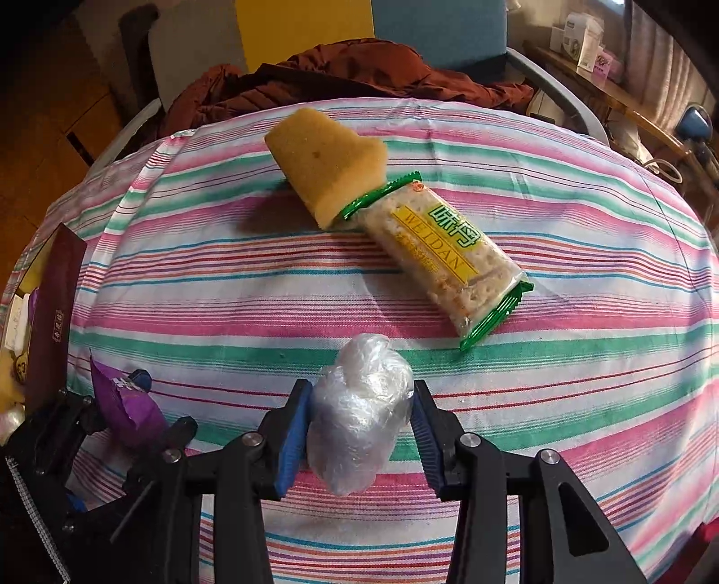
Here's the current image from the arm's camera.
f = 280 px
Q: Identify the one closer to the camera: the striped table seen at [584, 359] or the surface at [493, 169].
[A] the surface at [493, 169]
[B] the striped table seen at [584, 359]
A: B
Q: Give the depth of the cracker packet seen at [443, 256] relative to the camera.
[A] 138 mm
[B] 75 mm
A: A
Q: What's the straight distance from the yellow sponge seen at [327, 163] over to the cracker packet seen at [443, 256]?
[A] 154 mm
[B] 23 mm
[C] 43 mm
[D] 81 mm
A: D
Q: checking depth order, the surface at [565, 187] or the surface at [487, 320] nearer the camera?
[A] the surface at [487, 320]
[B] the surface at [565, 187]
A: A
